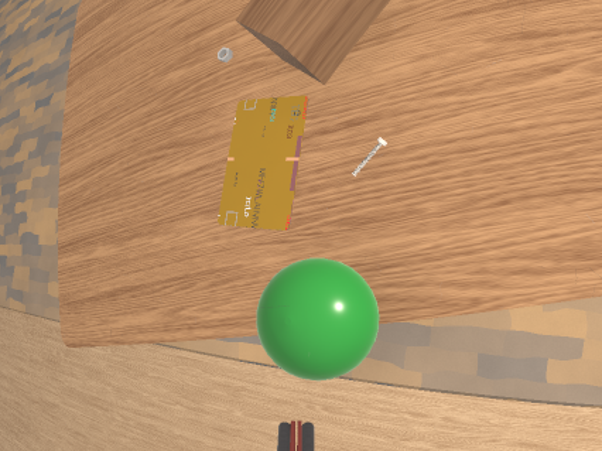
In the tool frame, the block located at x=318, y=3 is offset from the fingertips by one centimetre to the right, fourteen centimetres up and sixteen centimetres forward.
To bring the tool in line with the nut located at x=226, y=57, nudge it left.
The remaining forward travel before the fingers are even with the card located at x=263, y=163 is nineteen centimetres.
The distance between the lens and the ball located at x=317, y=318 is twenty centimetres.
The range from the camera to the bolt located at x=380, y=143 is twenty-five centimetres.
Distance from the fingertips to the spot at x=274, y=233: seventeen centimetres.
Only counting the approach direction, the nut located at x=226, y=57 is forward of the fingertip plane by twenty-four centimetres.
